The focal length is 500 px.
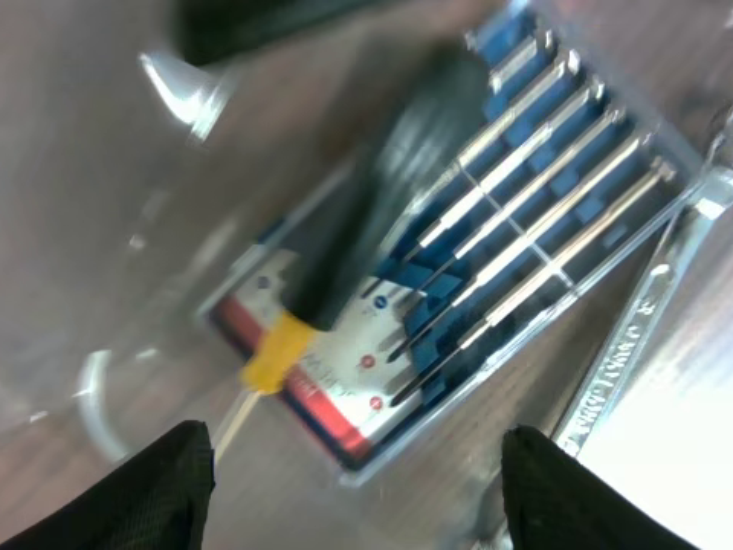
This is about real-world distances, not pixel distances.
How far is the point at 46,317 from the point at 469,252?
0.155 metres

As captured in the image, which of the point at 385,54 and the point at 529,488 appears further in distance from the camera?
the point at 385,54

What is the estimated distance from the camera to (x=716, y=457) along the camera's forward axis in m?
0.156

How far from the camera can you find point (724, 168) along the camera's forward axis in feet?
0.502

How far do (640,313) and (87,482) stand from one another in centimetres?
20.3

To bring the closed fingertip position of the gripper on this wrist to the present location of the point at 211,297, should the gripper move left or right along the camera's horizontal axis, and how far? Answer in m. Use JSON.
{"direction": "left", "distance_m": 0.051}

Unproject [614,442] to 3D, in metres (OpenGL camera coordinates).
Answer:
(0.080, -0.054, -0.160)

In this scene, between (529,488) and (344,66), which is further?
(344,66)

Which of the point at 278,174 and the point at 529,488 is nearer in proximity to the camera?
the point at 529,488

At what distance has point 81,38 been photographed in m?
0.176

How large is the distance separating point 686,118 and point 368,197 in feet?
0.334

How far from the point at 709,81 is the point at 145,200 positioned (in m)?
0.188

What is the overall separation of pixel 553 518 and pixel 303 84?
0.481ft

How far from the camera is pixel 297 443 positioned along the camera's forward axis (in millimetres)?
172

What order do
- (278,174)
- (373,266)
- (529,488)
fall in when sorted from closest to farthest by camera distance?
(529,488) → (373,266) → (278,174)

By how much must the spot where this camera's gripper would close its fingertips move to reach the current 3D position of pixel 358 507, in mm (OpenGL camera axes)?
(0, -47, -75)

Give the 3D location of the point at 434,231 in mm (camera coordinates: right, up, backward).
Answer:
(21, 13, -151)

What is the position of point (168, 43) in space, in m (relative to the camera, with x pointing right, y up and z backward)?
(-0.070, 0.081, -0.172)

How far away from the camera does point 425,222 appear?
15.1cm

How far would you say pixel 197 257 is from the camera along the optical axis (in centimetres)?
17.2

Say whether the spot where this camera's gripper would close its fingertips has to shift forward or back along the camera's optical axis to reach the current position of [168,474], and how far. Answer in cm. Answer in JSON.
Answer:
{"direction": "back", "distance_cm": 2.1}

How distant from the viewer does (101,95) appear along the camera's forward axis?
0.577 feet

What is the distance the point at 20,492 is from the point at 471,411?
0.565 ft

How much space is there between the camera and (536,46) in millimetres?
151

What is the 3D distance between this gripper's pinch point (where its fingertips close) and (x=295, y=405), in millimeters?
67

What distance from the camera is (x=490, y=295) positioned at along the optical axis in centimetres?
15.3

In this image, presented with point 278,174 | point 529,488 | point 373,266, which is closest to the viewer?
point 529,488
